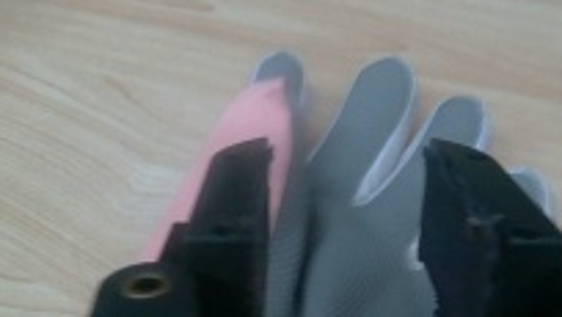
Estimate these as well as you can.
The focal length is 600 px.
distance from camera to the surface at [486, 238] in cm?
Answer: approximately 7.6 centimetres
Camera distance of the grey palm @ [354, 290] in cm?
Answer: approximately 16.6 centimetres
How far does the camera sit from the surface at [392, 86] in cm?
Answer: approximately 21.3 centimetres
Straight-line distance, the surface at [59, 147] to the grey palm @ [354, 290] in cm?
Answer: approximately 15.4 centimetres
